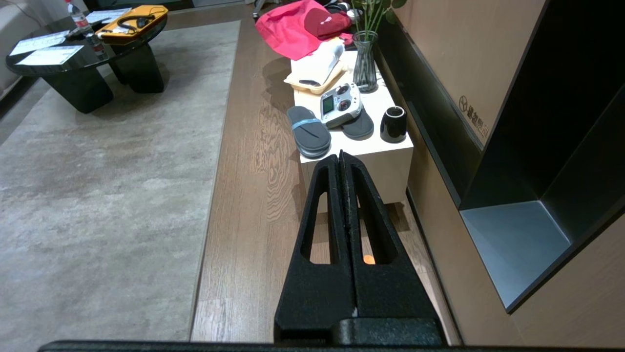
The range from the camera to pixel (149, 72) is 82.9 in.
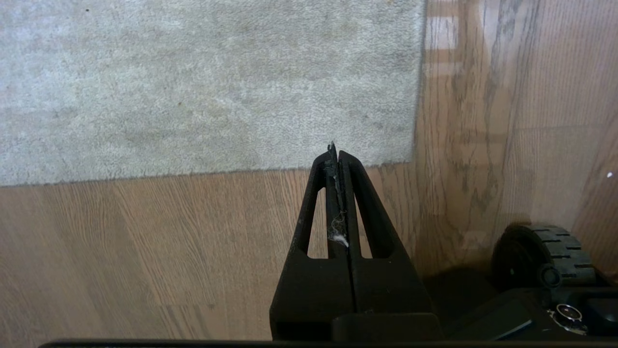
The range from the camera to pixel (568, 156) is 18.5 in.
